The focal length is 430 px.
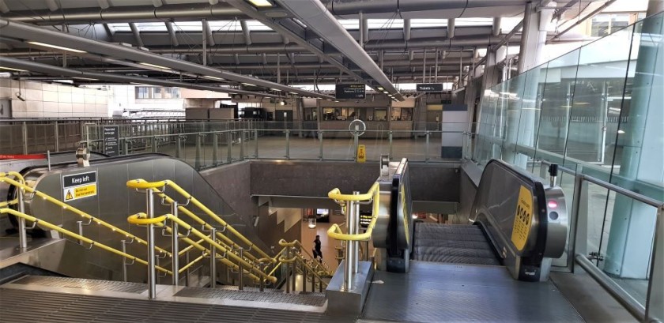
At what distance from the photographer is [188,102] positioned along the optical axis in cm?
4581

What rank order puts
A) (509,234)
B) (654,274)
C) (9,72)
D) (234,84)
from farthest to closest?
1. (234,84)
2. (9,72)
3. (509,234)
4. (654,274)

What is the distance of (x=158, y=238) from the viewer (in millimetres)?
7684

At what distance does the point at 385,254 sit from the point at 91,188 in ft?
14.1

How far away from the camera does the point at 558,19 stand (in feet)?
39.7

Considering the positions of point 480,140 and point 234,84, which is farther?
point 234,84

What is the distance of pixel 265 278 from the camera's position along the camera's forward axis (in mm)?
8367

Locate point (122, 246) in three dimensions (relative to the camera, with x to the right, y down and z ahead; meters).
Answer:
(-3.03, 1.23, 6.26)

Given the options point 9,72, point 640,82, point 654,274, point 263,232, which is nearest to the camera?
point 654,274

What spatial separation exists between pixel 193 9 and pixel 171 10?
49 cm

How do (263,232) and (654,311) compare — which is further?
(263,232)

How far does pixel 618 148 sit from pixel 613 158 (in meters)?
0.15

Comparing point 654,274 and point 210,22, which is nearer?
point 654,274

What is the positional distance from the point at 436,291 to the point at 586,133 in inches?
120

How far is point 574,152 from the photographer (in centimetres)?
553

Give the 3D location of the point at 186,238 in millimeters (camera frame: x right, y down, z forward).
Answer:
(-1861, 988, 5527)

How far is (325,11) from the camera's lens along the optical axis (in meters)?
5.62

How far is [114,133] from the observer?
9.20 metres

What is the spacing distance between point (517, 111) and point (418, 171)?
17.9ft

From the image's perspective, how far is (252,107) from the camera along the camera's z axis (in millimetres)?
41219

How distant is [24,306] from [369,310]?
269cm

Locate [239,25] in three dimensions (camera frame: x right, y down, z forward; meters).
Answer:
(-2.98, -4.40, 14.02)

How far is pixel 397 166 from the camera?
645 cm
